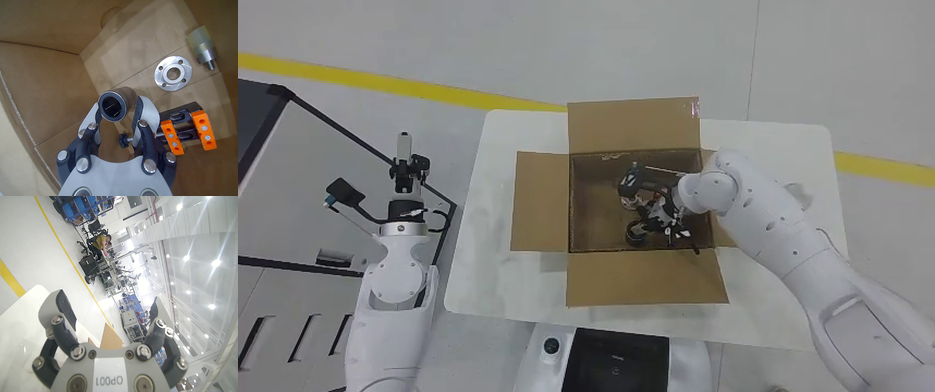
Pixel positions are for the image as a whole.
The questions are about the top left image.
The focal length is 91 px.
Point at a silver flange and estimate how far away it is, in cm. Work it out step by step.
Pixel: (172, 73)
Edges: (173, 56), (173, 90)
Apparent size = 90 − 56 = 34 px
True size ≈ 5.9 cm
Depth = focal length × true size ÷ apparent size = 91 × 5.9 ÷ 34 = 15.8 cm
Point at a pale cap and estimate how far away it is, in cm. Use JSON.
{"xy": [202, 48], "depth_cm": 11.6}
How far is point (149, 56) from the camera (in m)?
0.16
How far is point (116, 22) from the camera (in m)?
0.17
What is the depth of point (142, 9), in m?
0.15
